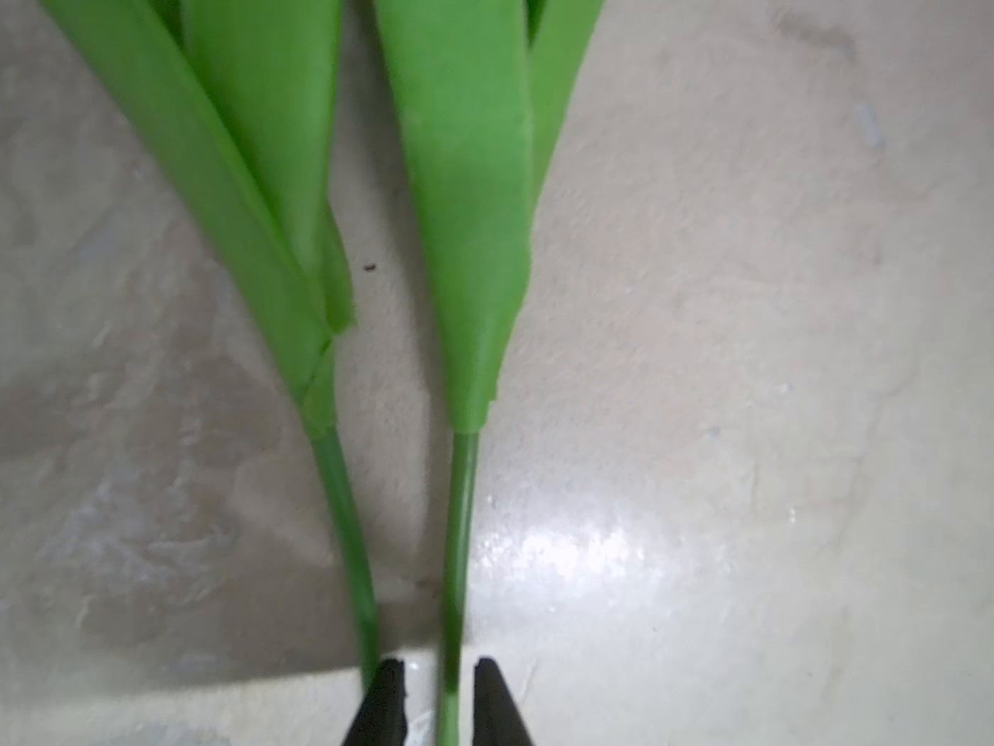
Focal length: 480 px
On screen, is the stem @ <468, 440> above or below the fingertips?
above
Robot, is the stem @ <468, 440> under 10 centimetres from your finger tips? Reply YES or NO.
YES
